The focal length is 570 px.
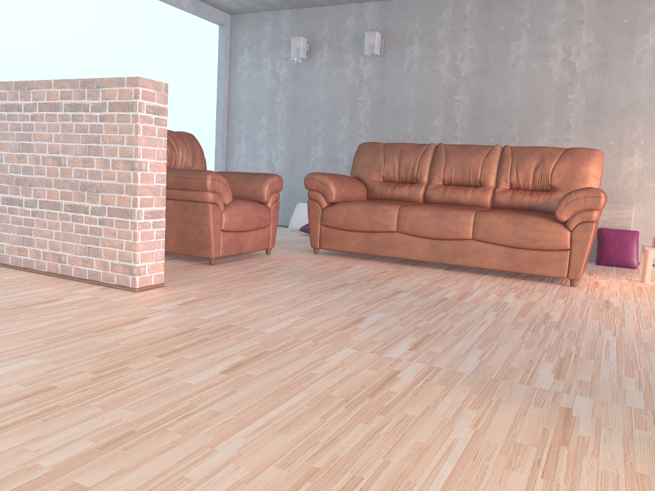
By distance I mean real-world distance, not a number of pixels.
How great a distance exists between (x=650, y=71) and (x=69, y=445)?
532 centimetres

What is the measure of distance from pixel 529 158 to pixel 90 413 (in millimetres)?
3890

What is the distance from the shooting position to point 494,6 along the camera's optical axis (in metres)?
5.42

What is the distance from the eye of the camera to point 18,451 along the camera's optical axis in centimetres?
124

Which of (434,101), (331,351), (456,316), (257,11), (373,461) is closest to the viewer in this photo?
(373,461)

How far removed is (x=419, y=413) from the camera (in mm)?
1568

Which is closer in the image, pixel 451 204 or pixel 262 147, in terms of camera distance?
pixel 451 204

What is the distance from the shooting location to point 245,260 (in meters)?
4.05

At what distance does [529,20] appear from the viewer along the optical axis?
530cm

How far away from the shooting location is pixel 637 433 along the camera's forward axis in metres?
1.52

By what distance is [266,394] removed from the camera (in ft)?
5.38

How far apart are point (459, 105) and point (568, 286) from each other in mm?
2566

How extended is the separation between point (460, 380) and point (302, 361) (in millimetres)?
527

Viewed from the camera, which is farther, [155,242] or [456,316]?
[155,242]

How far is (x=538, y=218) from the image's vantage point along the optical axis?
3792 mm

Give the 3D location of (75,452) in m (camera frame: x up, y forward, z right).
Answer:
(-0.46, 1.25, -0.56)

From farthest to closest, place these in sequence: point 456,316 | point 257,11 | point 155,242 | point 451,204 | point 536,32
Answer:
point 257,11 → point 536,32 → point 451,204 → point 155,242 → point 456,316

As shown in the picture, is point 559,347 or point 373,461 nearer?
point 373,461

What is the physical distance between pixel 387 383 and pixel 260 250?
2921 mm

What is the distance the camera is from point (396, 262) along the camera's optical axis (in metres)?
4.37

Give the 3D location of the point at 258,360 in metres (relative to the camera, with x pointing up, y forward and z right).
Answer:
(-0.39, 1.93, -0.23)

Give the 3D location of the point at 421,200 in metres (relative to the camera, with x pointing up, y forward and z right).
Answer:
(0.38, 4.75, 0.79)

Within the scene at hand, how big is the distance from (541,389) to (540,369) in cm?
22
